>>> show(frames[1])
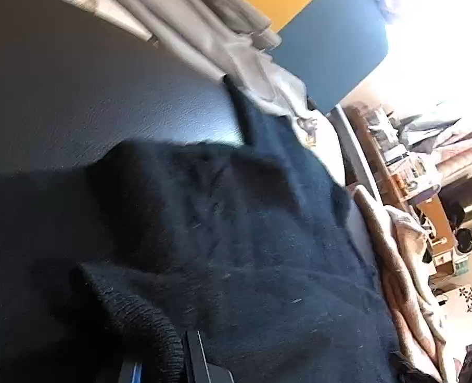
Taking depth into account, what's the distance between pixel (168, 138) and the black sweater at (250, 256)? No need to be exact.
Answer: About 9 cm.
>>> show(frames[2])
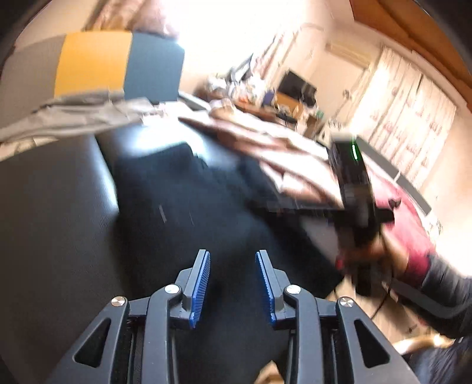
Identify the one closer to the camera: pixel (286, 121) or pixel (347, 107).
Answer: Pixel (286, 121).
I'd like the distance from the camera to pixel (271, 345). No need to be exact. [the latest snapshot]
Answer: About 14 cm.
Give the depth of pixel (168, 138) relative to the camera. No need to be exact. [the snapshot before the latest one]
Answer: About 21 cm.
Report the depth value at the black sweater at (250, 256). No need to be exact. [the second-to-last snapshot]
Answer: About 19 cm.
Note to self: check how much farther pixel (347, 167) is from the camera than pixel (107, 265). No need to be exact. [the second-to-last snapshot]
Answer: About 90 cm.
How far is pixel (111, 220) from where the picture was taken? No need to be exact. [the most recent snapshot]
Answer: About 19 cm.
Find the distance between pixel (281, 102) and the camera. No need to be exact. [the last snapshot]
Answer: About 202 cm.
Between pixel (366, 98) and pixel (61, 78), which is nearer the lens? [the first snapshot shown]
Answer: Pixel (61, 78).
